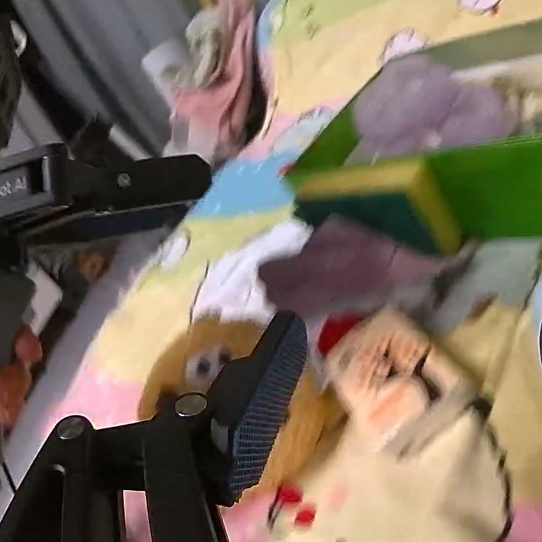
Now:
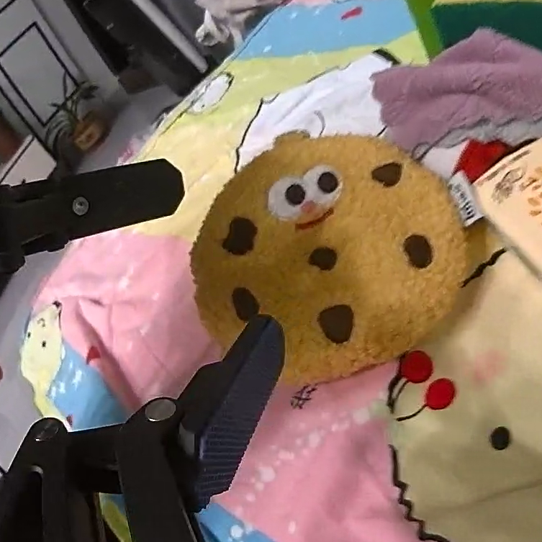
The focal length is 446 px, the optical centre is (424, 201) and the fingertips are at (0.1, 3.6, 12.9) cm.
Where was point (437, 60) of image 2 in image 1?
[306, 243]
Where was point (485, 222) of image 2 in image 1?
[332, 388]
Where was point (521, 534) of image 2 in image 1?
out of view
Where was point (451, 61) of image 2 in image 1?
[311, 247]
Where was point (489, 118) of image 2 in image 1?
[342, 294]
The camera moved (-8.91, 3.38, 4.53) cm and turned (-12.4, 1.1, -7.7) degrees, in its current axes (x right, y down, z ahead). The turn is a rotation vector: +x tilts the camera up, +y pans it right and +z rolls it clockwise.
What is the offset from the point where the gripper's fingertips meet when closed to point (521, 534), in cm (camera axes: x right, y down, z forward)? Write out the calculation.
Match in image 1: out of view, so can't triangulate
Depth ≈ 11.1 cm
Right of the camera ≈ 3.1 cm
Down from the camera ≈ 10.7 cm
From the fingertips = (right, down, depth) - fingertips = (3.1, 10.7, 11.1) - (0.1, 3.6, 12.9) = (3.0, 7.1, -1.8) cm
If I closed now, would that point be between the fingertips? no
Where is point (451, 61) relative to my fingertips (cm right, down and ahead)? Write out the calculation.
Match in image 1: (311, 247)
Lens distortion: small
With the camera's turn undone = (311, 247) rotated by (12.4, -1.1, 7.7) degrees = (303, 134)
Parallax in x = 303 - 451 = -148 px
Pixels from centre = 303 - 424 = -121 px
Depth = (focal length × move right - pixels from centre × move ahead) / parallax = (446 × (-8.91) - (-121) × 4.53) / (-148) = (-3973.86 - (-548.13)) / (-148) = -3425.73 / (-148) = 23.1 cm
Right of the camera ≈ 1.4 cm
Down from the camera ≈ -7.6 cm
From the fingertips = (right, down, depth) - fingertips = (1.4, -7.6, 23.1) - (0.1, 3.6, 12.9) = (1.3, -11.2, 10.2) cm
If I closed now, would that point be between the fingertips? no
